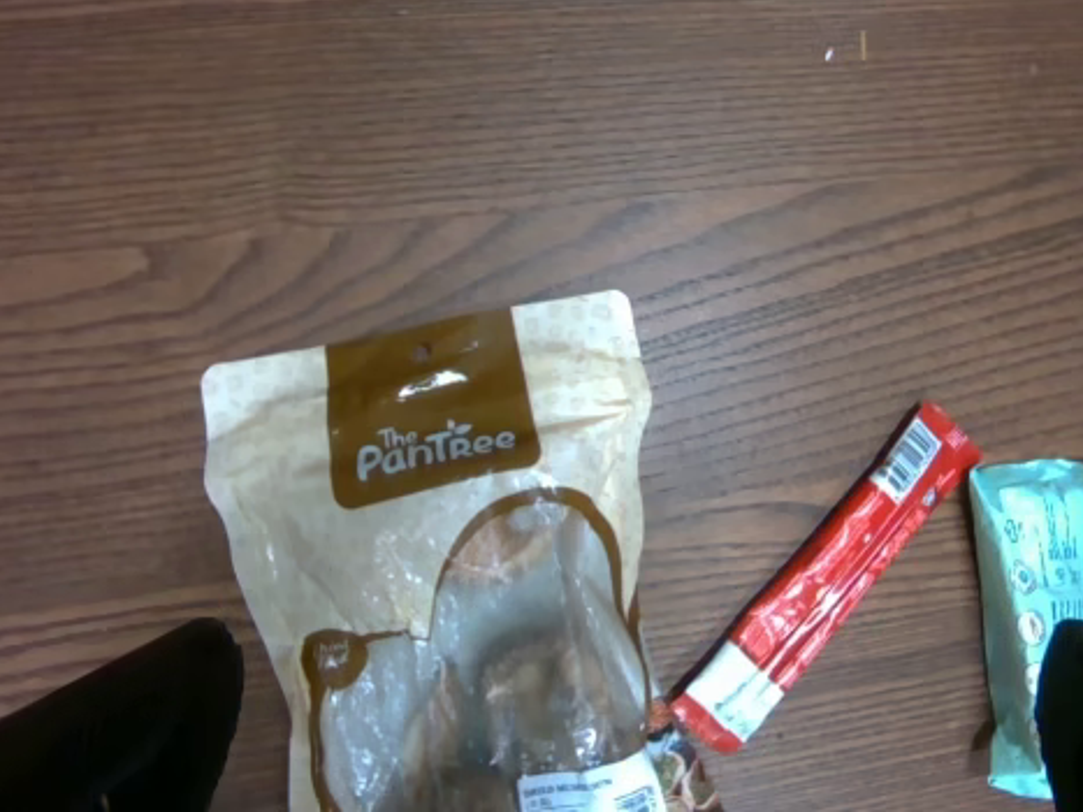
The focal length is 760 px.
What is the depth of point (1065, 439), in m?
0.32
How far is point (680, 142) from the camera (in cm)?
30.5
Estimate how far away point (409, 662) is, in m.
0.26
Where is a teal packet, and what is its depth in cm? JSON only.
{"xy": [1067, 532], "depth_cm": 29.5}
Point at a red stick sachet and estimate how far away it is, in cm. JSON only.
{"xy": [782, 629], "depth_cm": 28.6}
